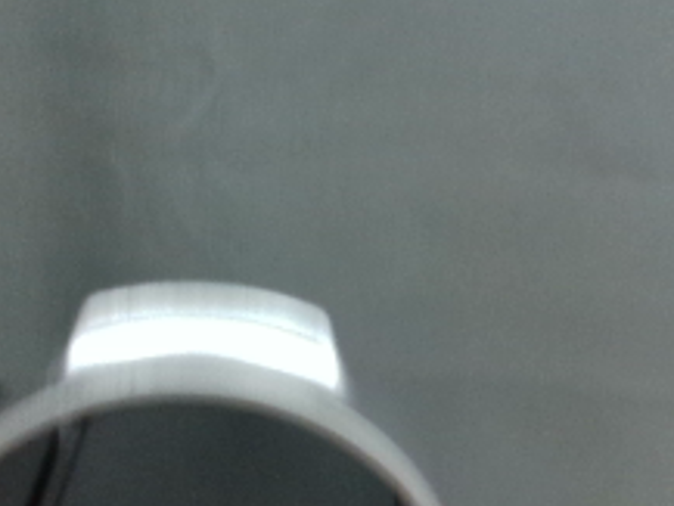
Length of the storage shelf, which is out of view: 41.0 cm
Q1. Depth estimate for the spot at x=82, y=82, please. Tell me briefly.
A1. Estimated at 17.8 inches.

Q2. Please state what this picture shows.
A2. The picture shows a blurry, curved, silvery-white object with a raised, brightly lit section, set against a plain grey surface.

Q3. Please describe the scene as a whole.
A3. Most of the scene is a plain, dull grey surface with faint variations in shade. At the lower left, a pale, curved rim with a raised block on its outer edge enters the view, and a bright highlight runs across the block. The area inside the curve is dark, and the whole image is rather blurred.

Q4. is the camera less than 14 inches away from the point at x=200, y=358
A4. Yep

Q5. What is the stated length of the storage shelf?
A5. 41.0 cm

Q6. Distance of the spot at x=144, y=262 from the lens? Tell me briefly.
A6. It's 19.2 inches away.

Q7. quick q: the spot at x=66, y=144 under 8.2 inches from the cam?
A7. Nope

